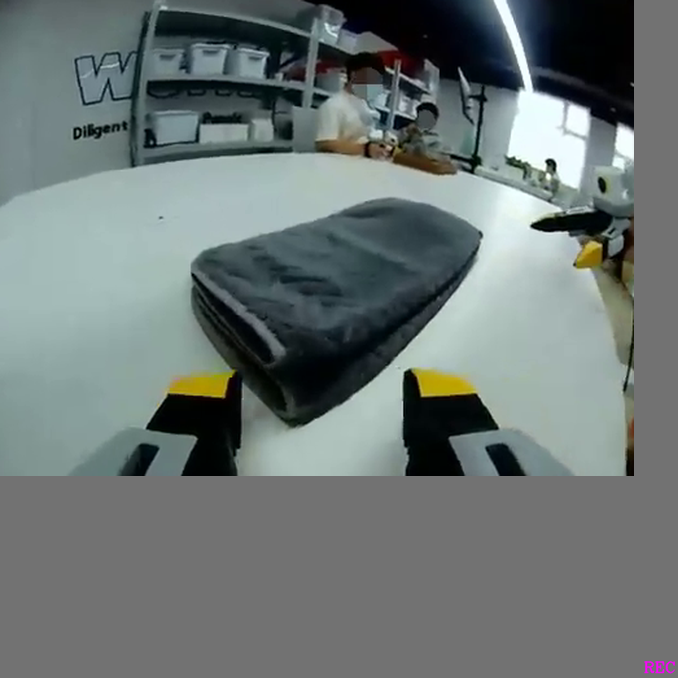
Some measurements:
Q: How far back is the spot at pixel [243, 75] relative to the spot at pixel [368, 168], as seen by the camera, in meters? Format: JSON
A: {"answer_m": 0.870}
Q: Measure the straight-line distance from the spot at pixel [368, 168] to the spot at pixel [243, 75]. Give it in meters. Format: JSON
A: {"answer_m": 1.586}
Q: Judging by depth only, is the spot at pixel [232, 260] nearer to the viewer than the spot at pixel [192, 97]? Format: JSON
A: {"answer": true}
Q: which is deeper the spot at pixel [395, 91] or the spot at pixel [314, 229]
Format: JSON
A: {"answer": "spot at pixel [395, 91]"}
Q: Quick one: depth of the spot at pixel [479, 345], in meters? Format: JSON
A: {"answer_m": 0.181}
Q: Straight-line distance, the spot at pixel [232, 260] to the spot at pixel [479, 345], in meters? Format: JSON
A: {"answer_m": 0.209}
